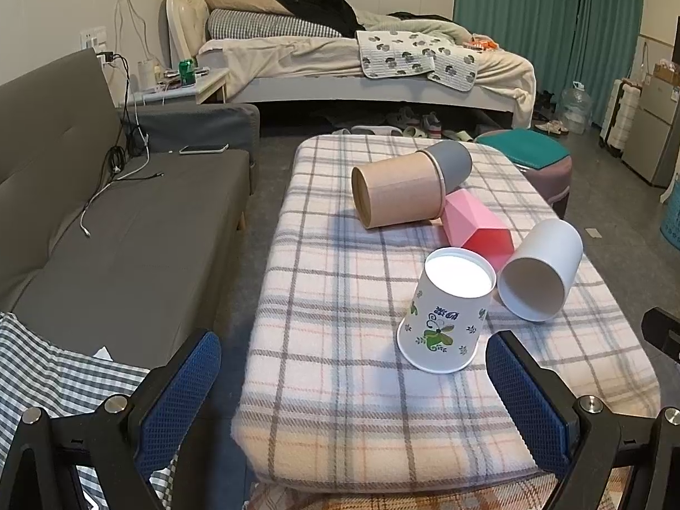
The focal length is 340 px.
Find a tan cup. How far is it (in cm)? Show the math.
Pixel: (403, 189)
Edges: (390, 158), (406, 222)
Apparent size = sqrt((406 - 390)**2 + (222 - 158)**2) = 66 px
True size ~ 7.4 cm
Distance = focal length * true size / apparent size = 340 * 7.4 / 66 = 38.1 cm
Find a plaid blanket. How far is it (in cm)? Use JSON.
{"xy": [335, 412], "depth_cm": 22.3}
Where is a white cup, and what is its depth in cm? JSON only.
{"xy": [535, 282], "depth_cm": 28.2}
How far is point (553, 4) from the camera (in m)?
2.574
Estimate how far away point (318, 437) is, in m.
0.205
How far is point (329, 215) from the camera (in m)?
0.418
